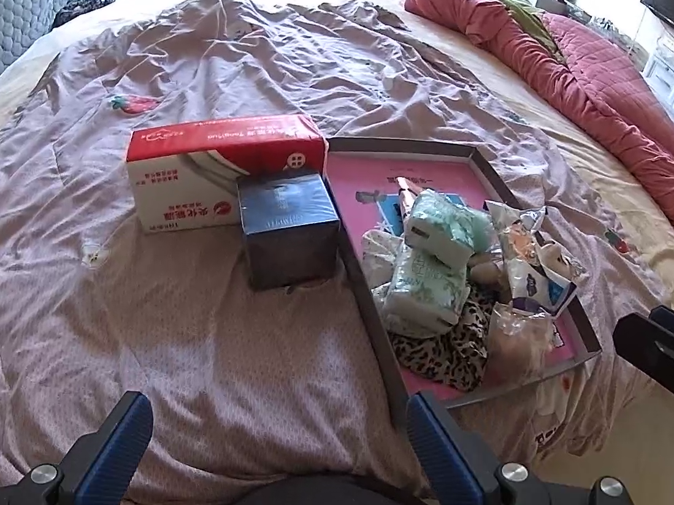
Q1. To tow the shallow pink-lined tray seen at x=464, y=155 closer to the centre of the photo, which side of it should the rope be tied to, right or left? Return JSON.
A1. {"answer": "left"}

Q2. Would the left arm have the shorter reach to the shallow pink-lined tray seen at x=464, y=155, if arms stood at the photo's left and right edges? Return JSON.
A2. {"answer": "no"}

